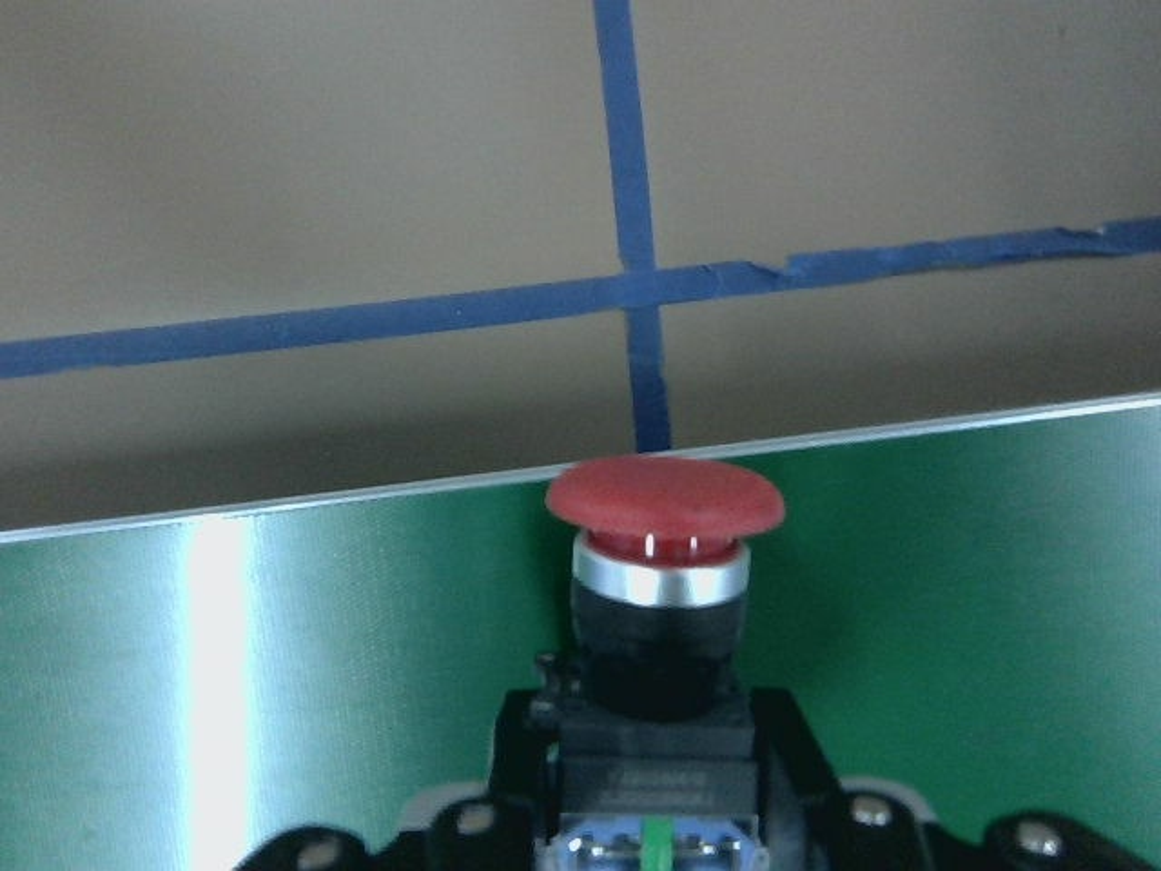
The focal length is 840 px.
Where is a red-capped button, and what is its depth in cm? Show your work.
Location: (646, 508)
Edges: (546, 503), (782, 518)
Apparent size = √((782 - 546)² + (518 - 503)²) = 236 px
True size ≈ 4.3 cm
Depth = focal length × true size / apparent size = 840 × 4.3 / 236 = 15.3 cm
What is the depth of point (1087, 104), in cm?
24.3
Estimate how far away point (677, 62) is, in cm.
23.9
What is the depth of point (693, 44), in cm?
23.8
